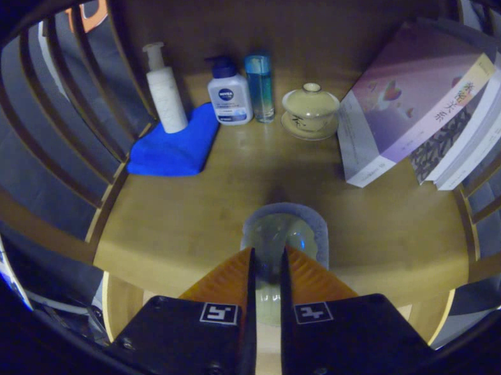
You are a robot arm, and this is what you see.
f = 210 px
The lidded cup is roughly 3 inches across.
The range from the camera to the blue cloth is 11 inches.
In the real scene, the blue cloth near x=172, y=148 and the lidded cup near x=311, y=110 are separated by 8 inches, point to point.
